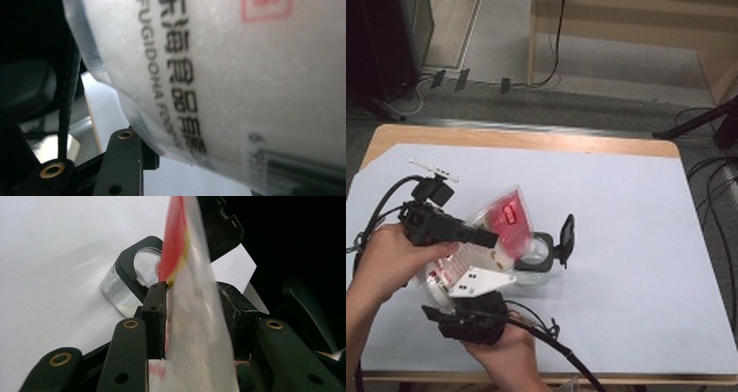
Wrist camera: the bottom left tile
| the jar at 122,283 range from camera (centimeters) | 19.8 |
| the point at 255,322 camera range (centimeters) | 7.7 |
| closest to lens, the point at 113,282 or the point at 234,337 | point at 234,337 |
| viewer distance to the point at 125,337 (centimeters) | 6.5 |
